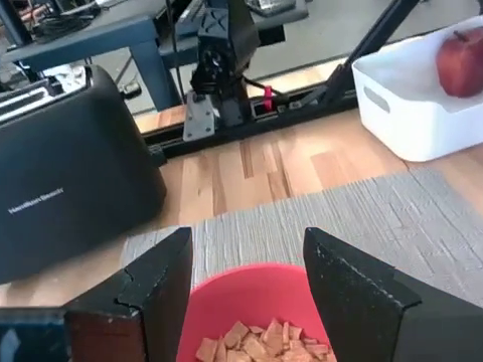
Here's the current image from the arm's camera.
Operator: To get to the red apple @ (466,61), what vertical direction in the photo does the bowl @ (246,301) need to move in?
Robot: Up.
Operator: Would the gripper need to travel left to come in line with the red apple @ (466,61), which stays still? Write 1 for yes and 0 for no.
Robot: 0
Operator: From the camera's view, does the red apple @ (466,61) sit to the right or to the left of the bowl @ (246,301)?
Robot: Right.
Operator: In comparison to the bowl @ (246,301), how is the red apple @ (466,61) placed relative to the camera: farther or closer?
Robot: Farther.
